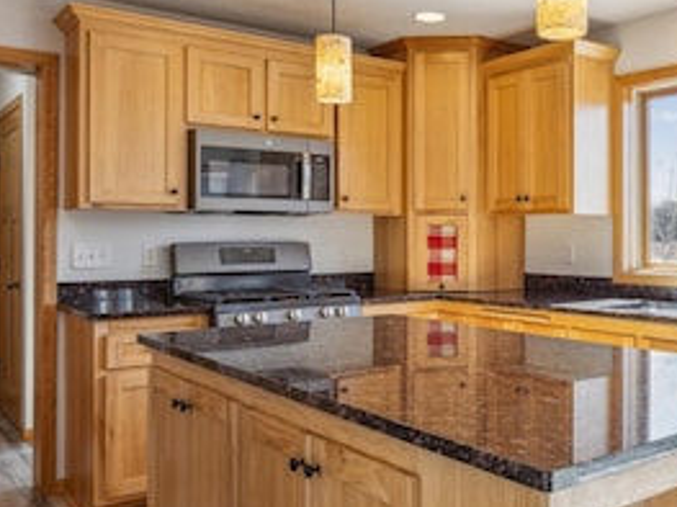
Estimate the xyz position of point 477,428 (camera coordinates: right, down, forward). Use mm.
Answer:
(232, 288, 1263)

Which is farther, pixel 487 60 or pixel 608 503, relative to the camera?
pixel 487 60

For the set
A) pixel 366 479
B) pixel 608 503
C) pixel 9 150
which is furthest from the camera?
pixel 9 150

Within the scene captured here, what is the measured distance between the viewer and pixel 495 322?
13.2 feet

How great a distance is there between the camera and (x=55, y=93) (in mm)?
4161

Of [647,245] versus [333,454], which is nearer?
[333,454]

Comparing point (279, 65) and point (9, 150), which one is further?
point (9, 150)

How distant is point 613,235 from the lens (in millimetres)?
4144

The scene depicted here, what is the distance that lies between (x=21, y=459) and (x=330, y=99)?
3238 mm

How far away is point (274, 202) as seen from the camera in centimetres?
428

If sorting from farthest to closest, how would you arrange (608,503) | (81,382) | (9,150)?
(9,150) > (81,382) > (608,503)

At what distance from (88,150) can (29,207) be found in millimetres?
1463

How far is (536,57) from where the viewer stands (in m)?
4.16

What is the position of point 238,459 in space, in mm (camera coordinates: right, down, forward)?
(-223, 497, 1985)

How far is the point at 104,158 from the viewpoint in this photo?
154 inches

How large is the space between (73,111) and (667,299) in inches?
119

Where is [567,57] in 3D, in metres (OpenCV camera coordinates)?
(1.23, -1.05, 4.00)

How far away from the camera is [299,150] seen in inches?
171

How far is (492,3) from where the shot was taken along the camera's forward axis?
394 centimetres

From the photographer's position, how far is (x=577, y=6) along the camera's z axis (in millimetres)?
1595

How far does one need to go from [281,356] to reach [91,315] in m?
1.83

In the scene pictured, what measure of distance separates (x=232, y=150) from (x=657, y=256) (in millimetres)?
2312

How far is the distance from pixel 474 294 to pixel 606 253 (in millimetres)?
782
